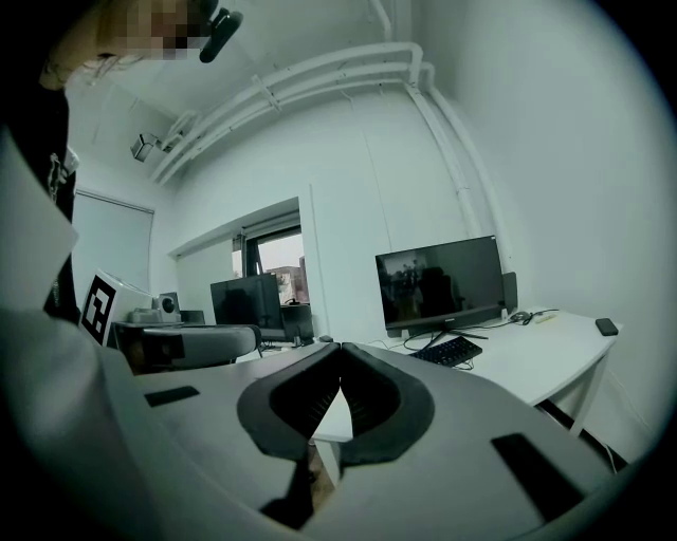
| the keyboard distance from viewpoint (centimetres) | 51.6 |
